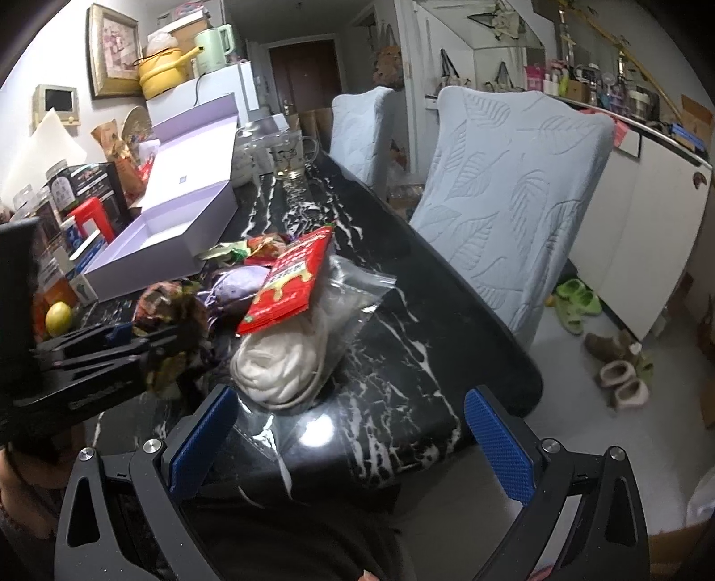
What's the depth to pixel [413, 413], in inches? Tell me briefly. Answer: Pixel [413, 413] is at a depth of 6.0 in.
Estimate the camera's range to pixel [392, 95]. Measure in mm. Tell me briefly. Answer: Measured from the camera, pixel [392, 95] is 582 mm away.
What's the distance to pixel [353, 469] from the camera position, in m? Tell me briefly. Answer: In this image, the depth of pixel [353, 469] is roughly 0.135 m.
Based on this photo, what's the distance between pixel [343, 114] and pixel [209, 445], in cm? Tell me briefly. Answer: The segment joining pixel [343, 114] and pixel [209, 445] has a length of 107.9 cm.
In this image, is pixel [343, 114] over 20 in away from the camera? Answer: yes
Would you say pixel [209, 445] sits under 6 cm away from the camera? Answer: no
